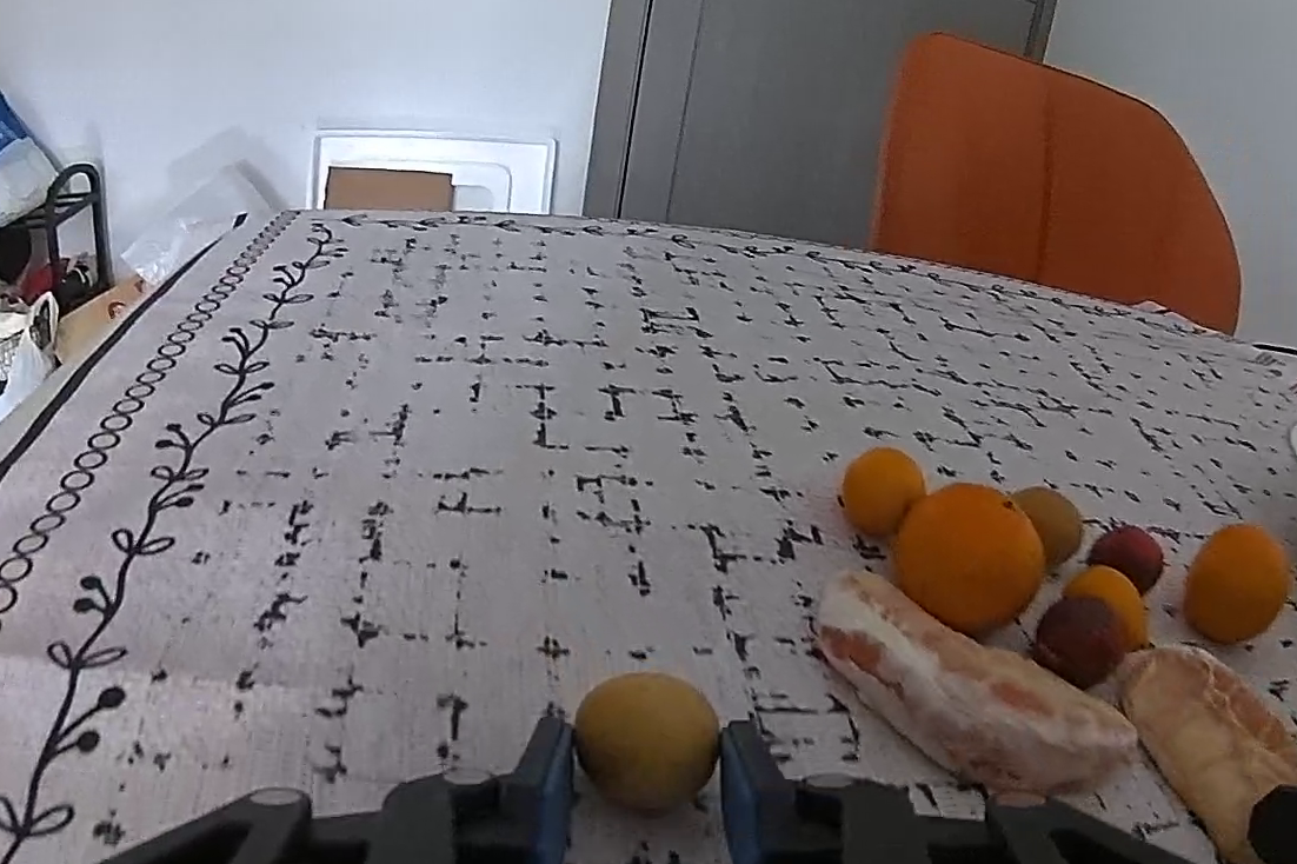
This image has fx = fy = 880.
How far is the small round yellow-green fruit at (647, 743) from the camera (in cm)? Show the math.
Physical size: about 2.6 cm
Edge pixels: (647, 671), (647, 815)
Apparent size = 815 - 671 = 144 px
Depth = focal length * physical size / apparent size = 880 * 2.6 / 144 = 15.9 cm
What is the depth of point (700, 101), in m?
1.54
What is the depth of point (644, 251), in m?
0.44
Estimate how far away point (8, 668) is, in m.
0.16
